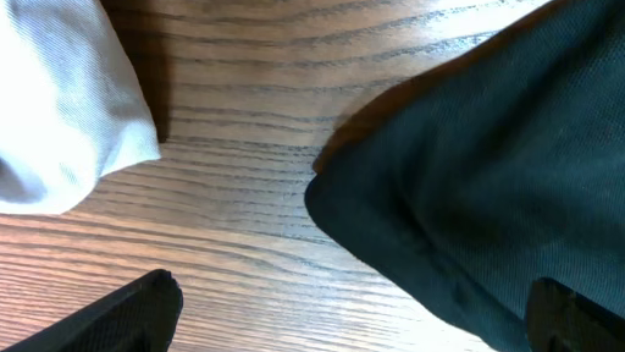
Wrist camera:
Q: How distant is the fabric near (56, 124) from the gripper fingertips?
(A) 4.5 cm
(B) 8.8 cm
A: (B) 8.8 cm
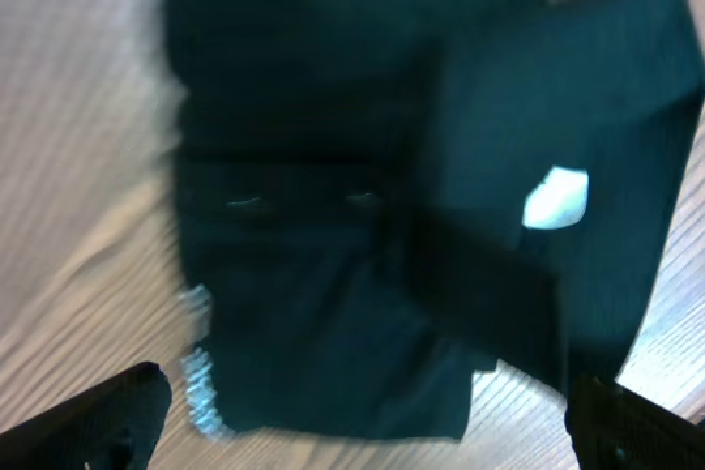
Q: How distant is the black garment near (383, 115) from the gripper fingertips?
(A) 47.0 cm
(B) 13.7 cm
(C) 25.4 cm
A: (B) 13.7 cm
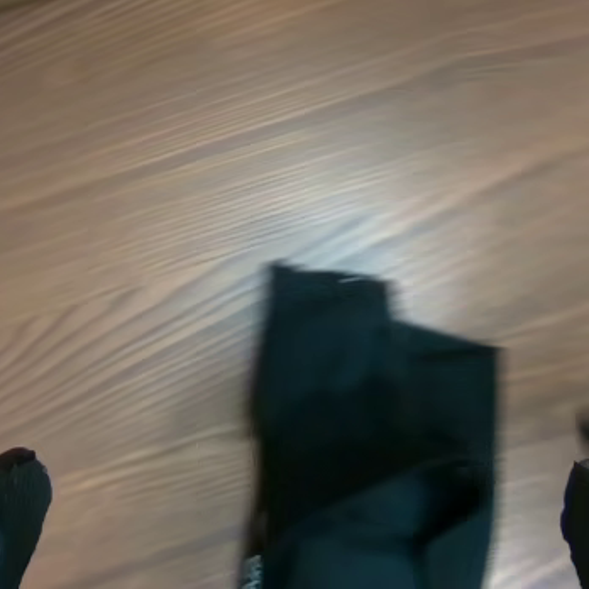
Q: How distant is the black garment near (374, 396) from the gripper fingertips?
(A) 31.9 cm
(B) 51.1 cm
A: (A) 31.9 cm
